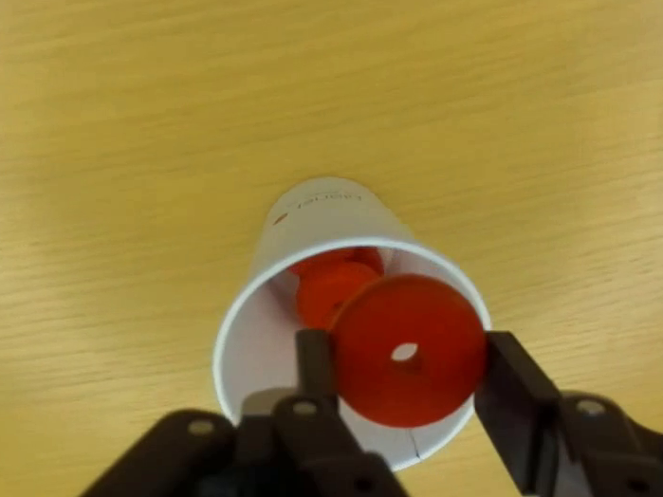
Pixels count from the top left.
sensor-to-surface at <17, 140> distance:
29.1 centimeters
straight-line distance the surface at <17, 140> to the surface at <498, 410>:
23.3 centimeters
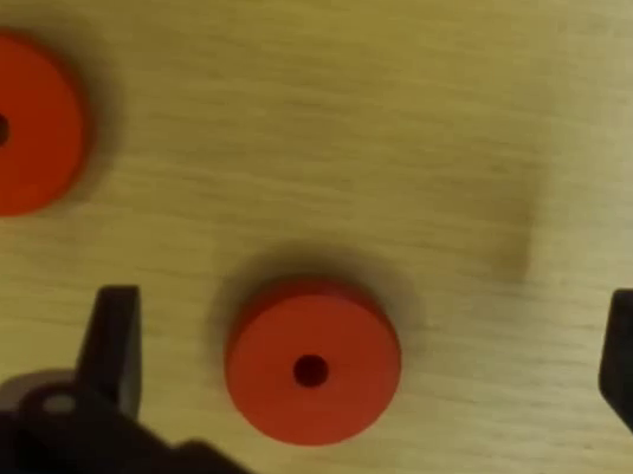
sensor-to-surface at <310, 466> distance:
20.2 centimeters
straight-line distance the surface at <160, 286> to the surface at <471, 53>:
8.0 centimeters
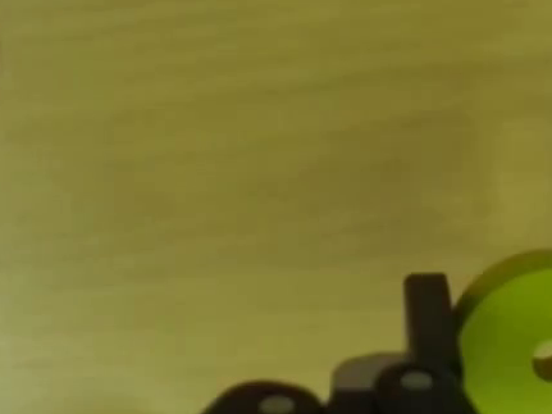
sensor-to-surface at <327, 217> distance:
21.4 centimeters
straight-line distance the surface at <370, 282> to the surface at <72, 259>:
7.0 centimeters
